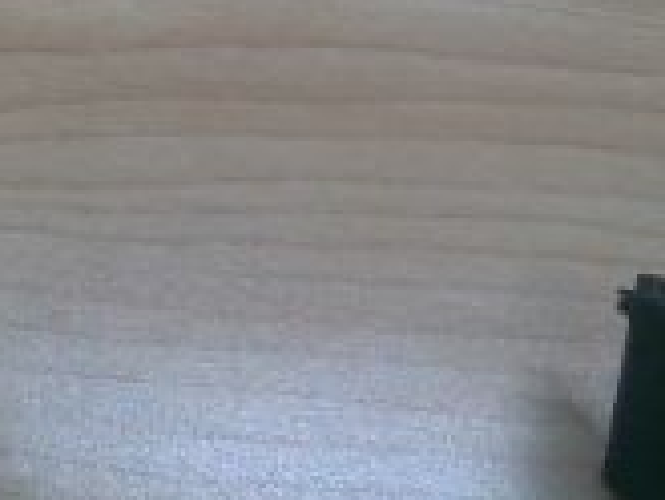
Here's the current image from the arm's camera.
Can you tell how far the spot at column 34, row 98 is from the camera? ~125 mm.
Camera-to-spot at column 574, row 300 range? ~121 mm.
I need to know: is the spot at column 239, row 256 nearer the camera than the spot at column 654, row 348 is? No.
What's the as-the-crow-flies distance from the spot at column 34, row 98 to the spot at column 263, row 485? ~66 mm.
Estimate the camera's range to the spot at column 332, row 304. ~115 mm.
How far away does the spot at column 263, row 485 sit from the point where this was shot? ~102 mm.
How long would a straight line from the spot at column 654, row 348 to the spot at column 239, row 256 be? ~52 mm.
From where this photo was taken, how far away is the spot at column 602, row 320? ~120 mm.
